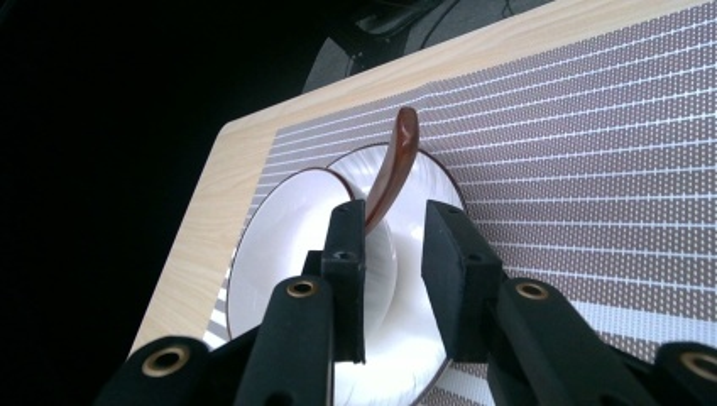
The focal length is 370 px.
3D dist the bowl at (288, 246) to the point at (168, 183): 936 mm
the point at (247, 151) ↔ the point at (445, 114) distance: 305 mm
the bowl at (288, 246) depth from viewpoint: 252 mm
